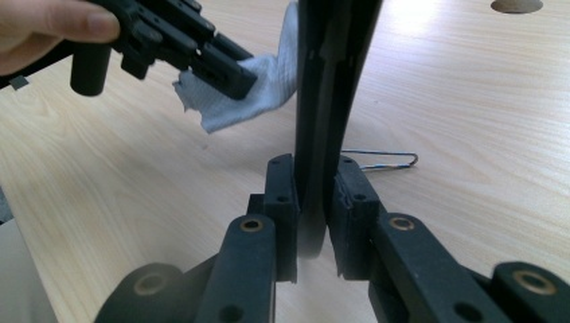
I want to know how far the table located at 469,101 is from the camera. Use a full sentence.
The table located at 469,101 has a depth from the camera of 24.6 cm.
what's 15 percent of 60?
15 percent of 60 is 9.
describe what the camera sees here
A black gripper's jaws are around a dark upright object over a light wood-grain table, with a hand holding another black gripper that has a pale blue-grey cloth in its jaws, and a bent wire lying behind.
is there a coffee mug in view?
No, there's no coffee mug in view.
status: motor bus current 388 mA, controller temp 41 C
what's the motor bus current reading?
The motor bus current is 388 mA.
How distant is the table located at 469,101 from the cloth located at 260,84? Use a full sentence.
As the crow flies, the cloth located at 260,84 to the table located at 469,101 is 17.9 cm.
